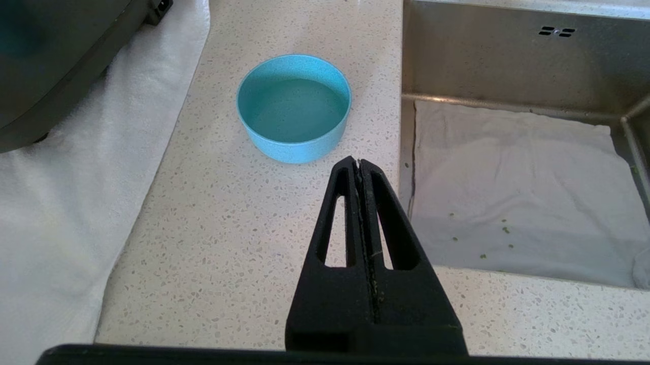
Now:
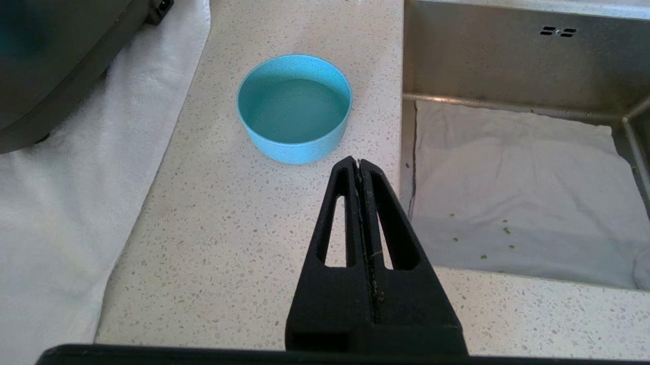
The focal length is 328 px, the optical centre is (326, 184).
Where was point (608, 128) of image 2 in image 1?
[607, 127]
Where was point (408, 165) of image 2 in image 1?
[407, 165]
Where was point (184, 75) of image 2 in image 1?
[183, 75]
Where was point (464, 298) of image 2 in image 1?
[463, 297]
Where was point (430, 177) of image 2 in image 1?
[430, 177]
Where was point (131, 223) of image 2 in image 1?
[131, 222]
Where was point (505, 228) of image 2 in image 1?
[504, 227]
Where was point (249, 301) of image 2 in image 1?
[248, 300]
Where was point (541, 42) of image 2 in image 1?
[540, 42]
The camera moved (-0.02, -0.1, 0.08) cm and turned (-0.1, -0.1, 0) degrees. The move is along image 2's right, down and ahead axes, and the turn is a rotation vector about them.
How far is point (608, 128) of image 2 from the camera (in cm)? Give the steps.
Match in image 1: (607, 127)
Lens distortion: small
With the camera's turn undone = (607, 127) rotated by (0.1, 0.1, 0) degrees = (608, 126)
Parallax in y = 126 - 128 = -2 px, too small to triangulate
Estimated depth ≈ 47.2 cm
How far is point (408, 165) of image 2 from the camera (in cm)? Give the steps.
Match in image 1: (407, 165)
Lens distortion: small
With the camera's turn undone = (407, 165) rotated by (0.1, 0.1, 0) degrees = (408, 164)
Parallax in y = 164 - 165 = -1 px, too small to triangulate
Estimated depth ≈ 42.1 cm
